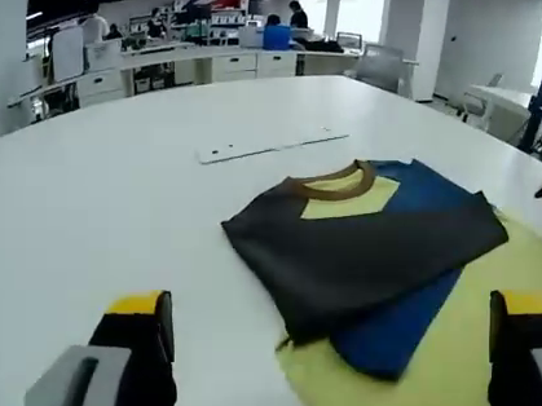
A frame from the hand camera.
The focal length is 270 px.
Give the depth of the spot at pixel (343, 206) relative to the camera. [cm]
32.4
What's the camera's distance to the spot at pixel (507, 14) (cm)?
238.4
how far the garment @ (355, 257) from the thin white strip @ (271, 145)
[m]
0.281
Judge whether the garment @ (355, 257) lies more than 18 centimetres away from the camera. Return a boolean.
True
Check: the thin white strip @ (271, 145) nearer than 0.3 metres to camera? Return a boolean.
False
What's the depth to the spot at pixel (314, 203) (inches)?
12.9
